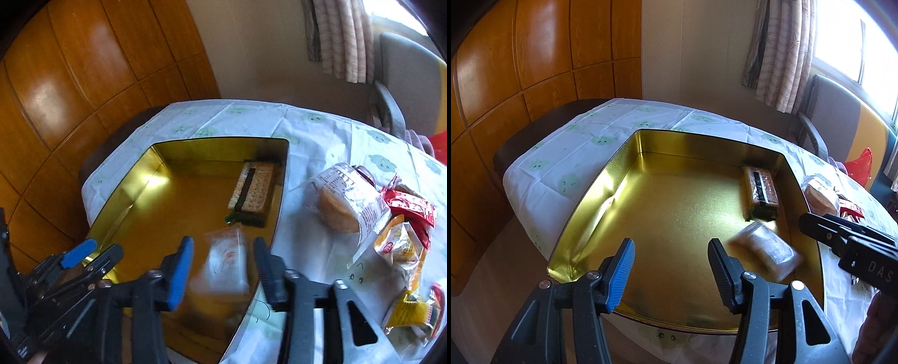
Report the depth value at the cracker pack located at (x=760, y=193).
0.235 m
Report the depth value at the gold tin located at (x=608, y=185).
0.235 m
Report the depth value at the table located at (x=543, y=165).
0.311 m
Report the depth value at the spot at (x=757, y=321).
0.046 m
Report the depth value at the spot at (x=706, y=318).
0.143 m
Report the depth value at the spot at (x=684, y=55).
1.107 m
